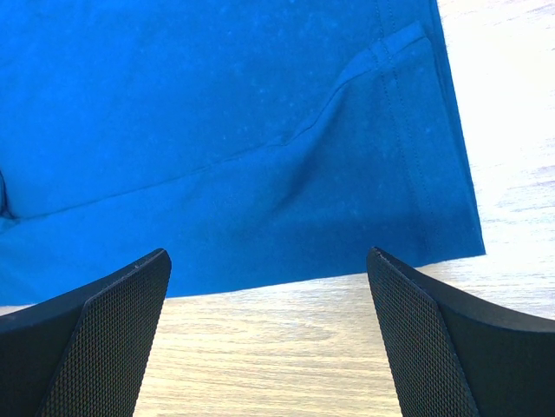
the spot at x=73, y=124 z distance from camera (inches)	10.7
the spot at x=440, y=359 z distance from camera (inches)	3.2
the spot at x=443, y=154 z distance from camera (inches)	7.0
